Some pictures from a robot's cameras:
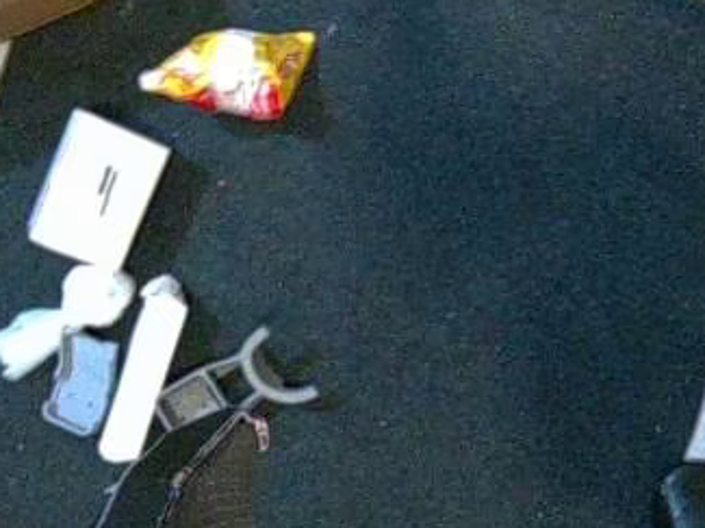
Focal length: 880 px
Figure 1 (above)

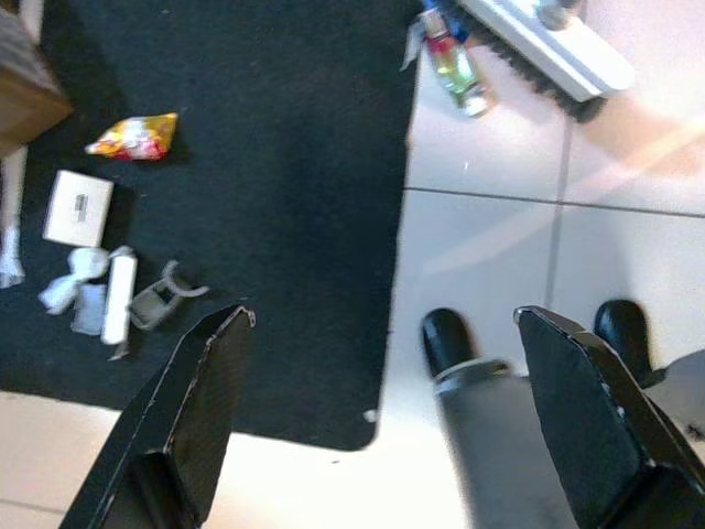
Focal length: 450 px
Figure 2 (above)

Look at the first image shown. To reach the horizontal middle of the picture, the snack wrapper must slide right.
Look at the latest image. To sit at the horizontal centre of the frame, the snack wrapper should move right.
